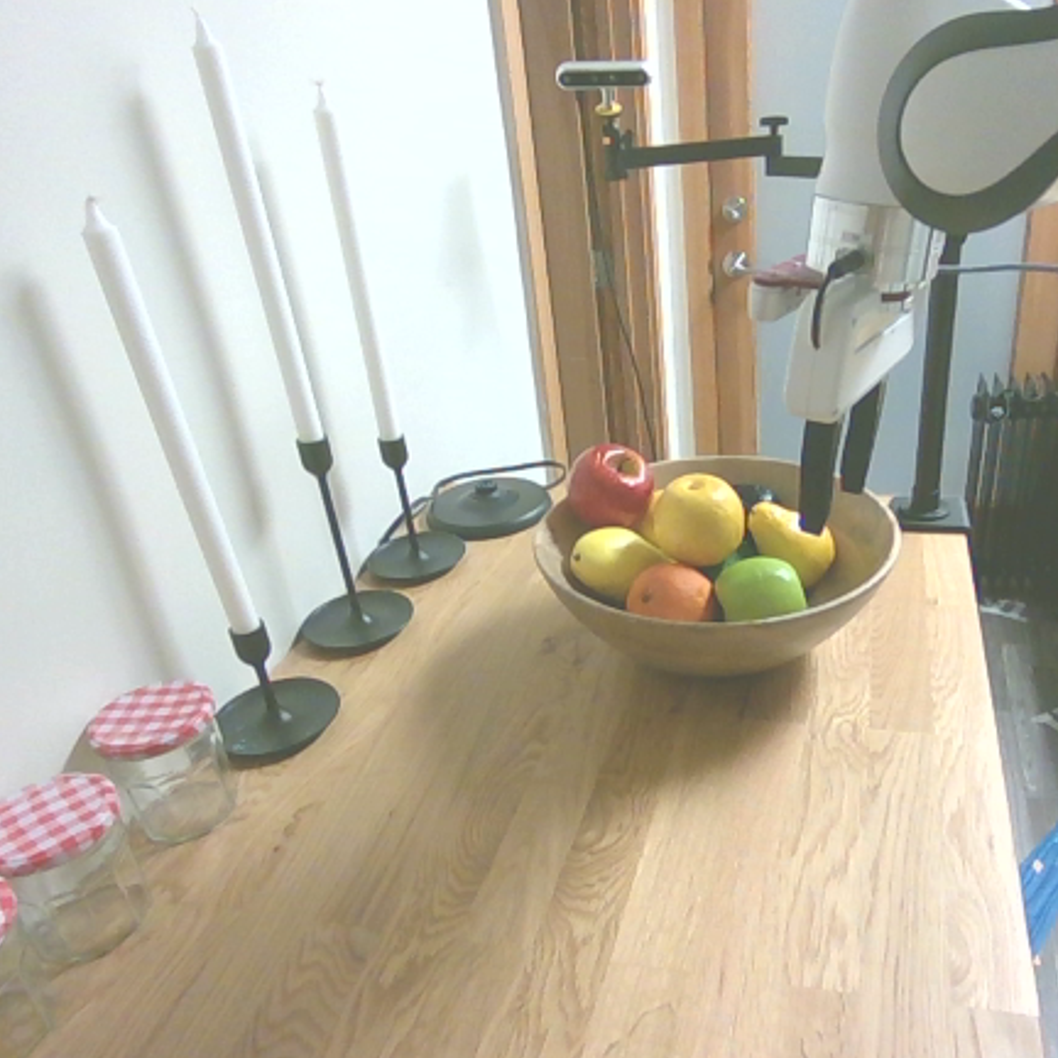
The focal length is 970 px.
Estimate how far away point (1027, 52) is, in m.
0.448
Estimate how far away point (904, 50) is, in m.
0.552
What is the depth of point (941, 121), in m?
0.469
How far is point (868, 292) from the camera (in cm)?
60.4
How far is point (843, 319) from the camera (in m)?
0.579
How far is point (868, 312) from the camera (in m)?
0.607
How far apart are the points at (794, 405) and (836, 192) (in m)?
0.135
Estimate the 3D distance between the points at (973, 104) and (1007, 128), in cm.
2.0
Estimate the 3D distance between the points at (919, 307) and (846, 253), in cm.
13.9
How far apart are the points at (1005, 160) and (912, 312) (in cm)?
25.4
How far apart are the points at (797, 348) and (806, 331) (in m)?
0.012
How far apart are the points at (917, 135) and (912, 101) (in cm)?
1.7
